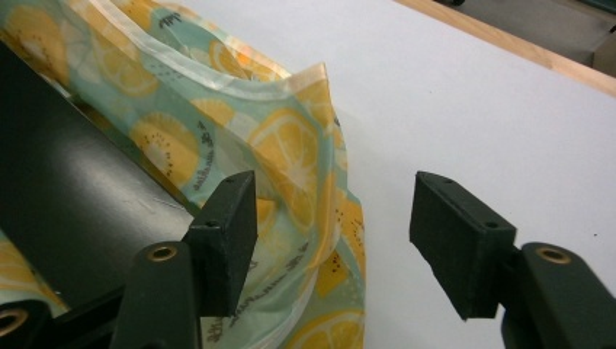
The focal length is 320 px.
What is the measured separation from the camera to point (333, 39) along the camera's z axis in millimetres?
281

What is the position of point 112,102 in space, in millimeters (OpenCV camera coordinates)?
(-103, -38, 167)

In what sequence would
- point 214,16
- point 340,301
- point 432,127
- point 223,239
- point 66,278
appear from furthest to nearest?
point 214,16, point 432,127, point 340,301, point 66,278, point 223,239

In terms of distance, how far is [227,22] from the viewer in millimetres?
276

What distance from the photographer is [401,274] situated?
0.173 meters

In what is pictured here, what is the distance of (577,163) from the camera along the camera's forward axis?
23.6 centimetres

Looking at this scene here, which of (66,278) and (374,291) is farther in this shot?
(374,291)

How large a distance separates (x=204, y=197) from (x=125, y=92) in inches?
2.90

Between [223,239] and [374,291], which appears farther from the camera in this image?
[374,291]

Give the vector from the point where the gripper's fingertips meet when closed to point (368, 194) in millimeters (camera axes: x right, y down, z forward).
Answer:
(29, 6, 85)

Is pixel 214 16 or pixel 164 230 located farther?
pixel 214 16

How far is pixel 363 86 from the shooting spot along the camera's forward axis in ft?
0.828

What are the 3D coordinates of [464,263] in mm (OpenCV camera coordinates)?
(37, 21, 75)

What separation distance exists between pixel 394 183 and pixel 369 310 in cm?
8.1

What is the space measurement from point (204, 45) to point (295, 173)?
8.6cm

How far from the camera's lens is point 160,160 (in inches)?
6.31

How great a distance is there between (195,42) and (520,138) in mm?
240

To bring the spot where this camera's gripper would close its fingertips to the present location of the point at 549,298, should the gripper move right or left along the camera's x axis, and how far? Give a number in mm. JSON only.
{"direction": "right", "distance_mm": 32}

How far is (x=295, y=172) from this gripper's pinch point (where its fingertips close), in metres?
0.019

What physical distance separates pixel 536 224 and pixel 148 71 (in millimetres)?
241

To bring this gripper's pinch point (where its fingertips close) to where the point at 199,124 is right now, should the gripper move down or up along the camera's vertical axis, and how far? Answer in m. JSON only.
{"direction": "up", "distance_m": 0.030}

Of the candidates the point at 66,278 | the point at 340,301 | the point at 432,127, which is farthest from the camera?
the point at 432,127

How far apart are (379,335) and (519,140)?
186 millimetres

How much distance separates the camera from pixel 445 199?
8.3cm

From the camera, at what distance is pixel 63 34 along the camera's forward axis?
164 mm

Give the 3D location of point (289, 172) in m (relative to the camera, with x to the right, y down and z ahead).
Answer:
(-0.007, -0.001, 0.125)

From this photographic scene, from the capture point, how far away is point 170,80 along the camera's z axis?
14.1 centimetres
